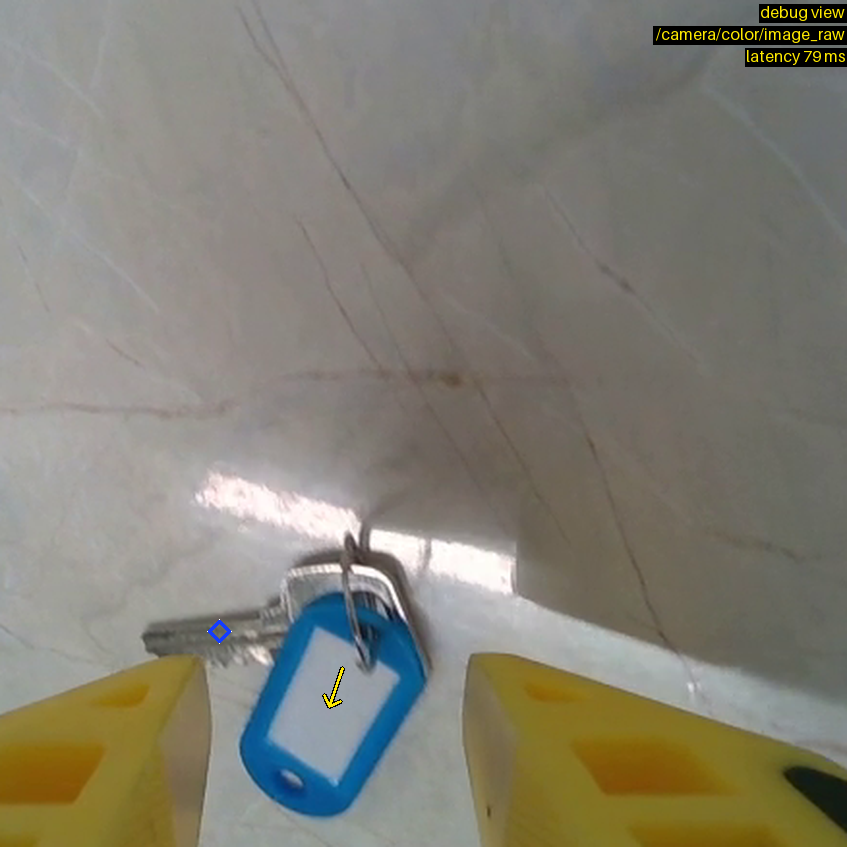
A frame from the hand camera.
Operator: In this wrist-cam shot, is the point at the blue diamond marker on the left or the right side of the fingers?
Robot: left
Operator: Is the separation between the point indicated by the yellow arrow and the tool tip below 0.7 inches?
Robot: no
